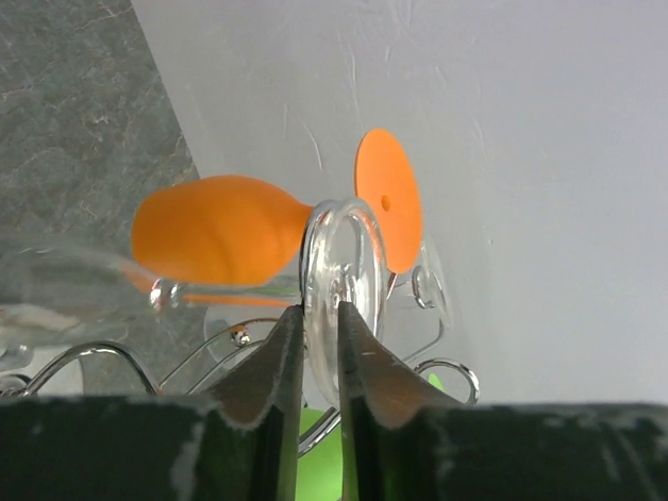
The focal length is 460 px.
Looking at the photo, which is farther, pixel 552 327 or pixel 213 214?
pixel 552 327

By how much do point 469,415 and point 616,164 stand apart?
1.973 ft

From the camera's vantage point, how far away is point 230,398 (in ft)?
0.24

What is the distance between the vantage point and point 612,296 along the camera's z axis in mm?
597

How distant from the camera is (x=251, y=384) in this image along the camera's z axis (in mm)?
79

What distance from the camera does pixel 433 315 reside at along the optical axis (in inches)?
26.97

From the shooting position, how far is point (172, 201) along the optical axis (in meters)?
0.28

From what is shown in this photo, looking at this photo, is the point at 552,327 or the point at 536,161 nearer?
the point at 536,161

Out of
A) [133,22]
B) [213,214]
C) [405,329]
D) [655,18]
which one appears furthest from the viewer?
[405,329]

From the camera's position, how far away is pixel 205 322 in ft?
1.90

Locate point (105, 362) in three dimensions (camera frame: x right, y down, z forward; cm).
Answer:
(-22.4, 11.0, 44.5)

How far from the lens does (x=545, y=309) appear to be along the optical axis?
2.071 ft

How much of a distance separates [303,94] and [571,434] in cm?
61.1

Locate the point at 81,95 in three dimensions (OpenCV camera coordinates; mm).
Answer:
(-264, -162, 473)

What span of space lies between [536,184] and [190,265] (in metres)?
0.45

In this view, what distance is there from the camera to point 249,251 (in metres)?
0.26

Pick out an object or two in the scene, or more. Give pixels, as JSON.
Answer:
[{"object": "orange glass", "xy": [221, 230]}]

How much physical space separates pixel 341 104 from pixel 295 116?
0.07 metres
